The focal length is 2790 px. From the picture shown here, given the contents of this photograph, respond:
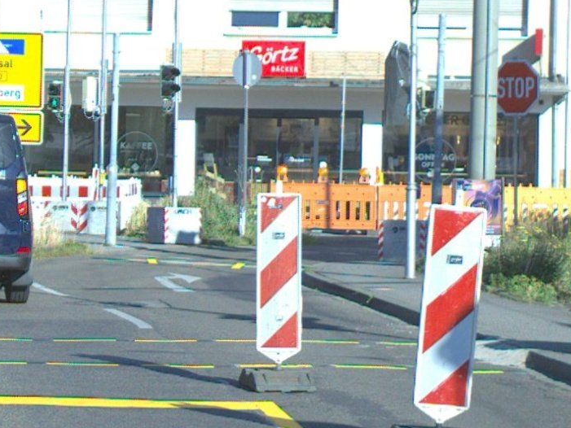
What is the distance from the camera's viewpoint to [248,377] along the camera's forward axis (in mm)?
19378

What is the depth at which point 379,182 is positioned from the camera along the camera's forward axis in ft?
186

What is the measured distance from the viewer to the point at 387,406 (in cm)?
1767

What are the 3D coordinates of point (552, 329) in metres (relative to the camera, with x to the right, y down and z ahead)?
(2.34, 1.00, 24.75)

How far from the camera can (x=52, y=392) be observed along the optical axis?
58.2 ft

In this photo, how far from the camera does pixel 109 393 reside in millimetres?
18014

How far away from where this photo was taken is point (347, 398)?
705 inches

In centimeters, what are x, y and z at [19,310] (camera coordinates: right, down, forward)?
(-256, 93, 2684)

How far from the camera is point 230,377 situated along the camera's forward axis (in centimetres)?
1937

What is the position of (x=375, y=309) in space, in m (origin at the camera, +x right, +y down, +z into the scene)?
(0.92, 0.97, 28.60)

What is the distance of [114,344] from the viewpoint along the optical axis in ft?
73.8

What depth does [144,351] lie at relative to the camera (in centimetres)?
2192
